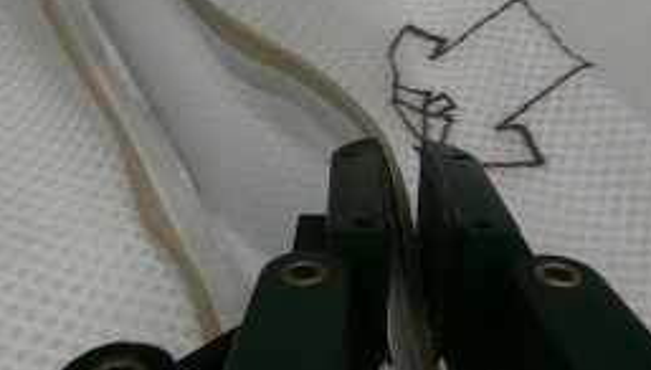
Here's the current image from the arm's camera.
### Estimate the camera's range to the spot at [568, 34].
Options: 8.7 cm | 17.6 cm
17.6 cm

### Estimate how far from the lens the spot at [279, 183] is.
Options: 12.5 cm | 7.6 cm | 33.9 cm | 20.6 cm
12.5 cm

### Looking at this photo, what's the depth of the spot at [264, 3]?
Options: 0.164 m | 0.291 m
0.164 m

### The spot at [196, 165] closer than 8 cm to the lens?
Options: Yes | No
No

